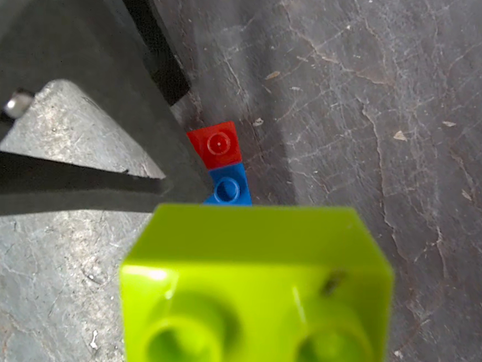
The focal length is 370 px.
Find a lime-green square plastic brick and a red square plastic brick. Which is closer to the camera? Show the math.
Lime-green square plastic brick: pixel (254, 292), depth ≈ 5.1 cm
Red square plastic brick: pixel (214, 139), depth ≈ 15.3 cm
Depths: 5.1 < 15.3
Closer to the camera: lime-green square plastic brick
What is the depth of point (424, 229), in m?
0.179
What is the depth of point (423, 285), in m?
0.180
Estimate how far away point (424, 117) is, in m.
0.178
